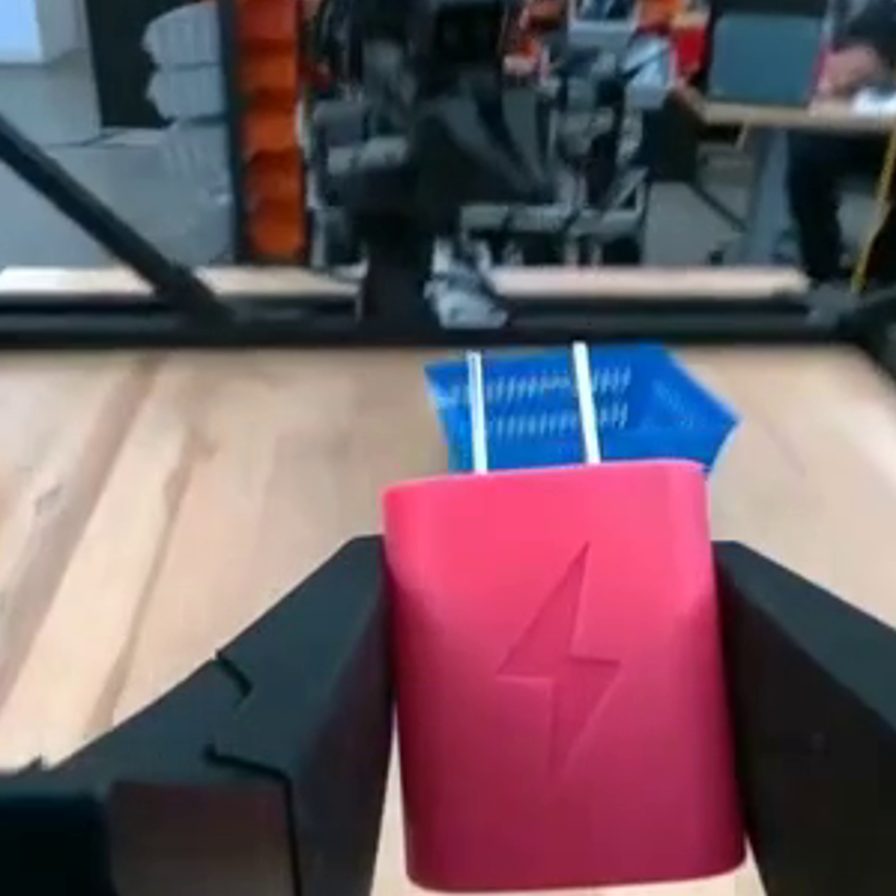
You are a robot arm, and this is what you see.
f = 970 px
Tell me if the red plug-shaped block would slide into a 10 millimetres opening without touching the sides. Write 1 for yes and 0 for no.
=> 0
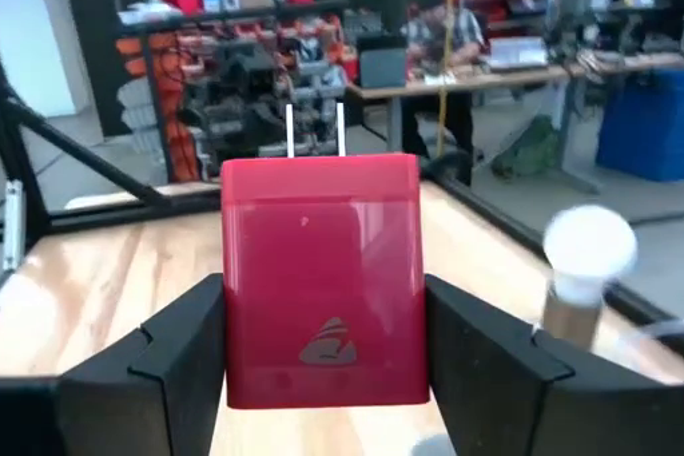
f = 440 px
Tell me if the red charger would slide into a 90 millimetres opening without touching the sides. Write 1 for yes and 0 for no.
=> 1
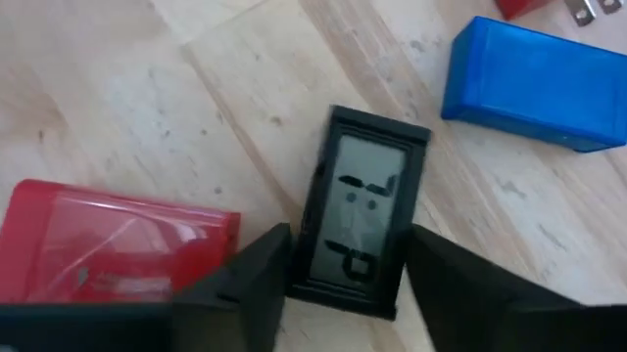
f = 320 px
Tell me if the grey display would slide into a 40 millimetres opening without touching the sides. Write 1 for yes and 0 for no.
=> 1
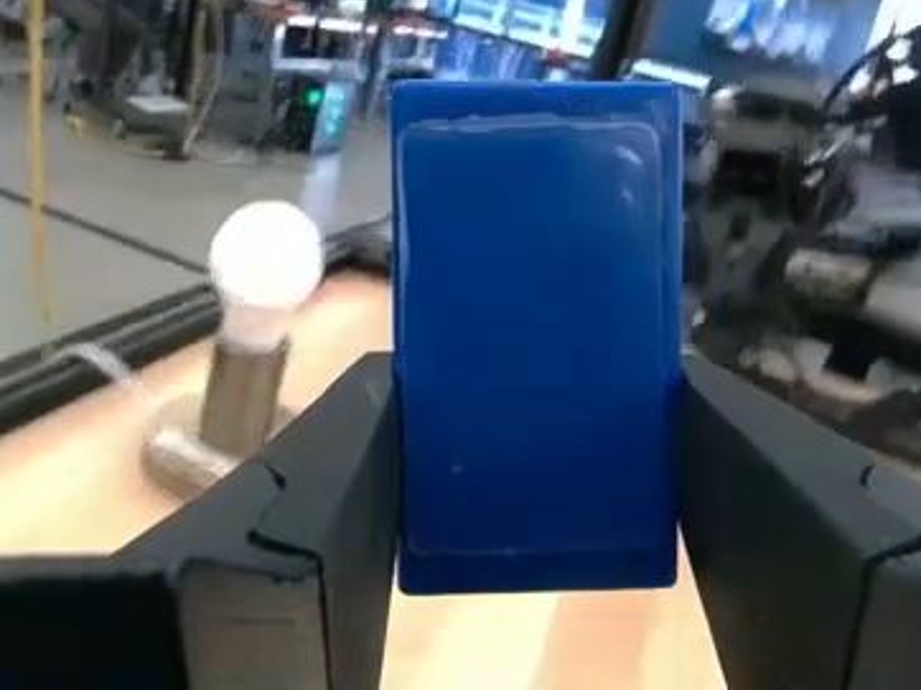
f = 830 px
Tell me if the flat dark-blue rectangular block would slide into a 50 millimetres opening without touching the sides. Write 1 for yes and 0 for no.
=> 1
